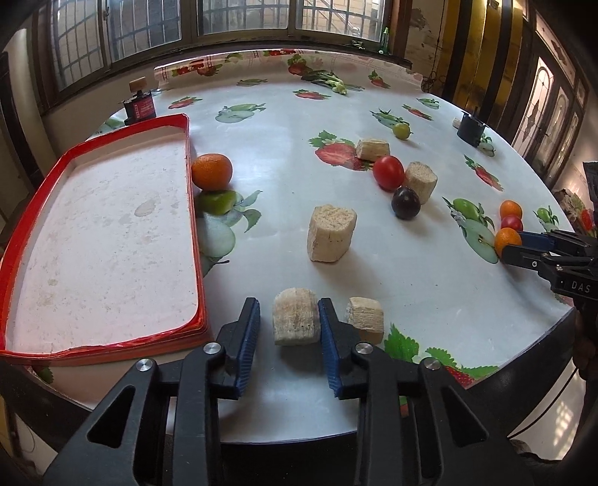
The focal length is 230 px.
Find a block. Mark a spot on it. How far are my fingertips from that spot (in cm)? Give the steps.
Where the fingertips would meet: pixel (287, 305), depth ~ 13.1 cm
Block: pixel (331, 225), depth ~ 13.3 cm
Ahead = object depth - fingertip depth = 13.3 - 13.1 = 0.2 cm
Right of the fingertips ~ 2.6 cm
Down from the fingertips ~ -4.6 cm
Total distance = sqrt(ahead**2 + right**2 + down**2) = sqrt(0.2**2 + 2.6**2 + (-4.6)**2) = 5.3 cm
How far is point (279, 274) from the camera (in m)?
0.145
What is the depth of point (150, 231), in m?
0.159
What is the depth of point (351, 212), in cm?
14.0
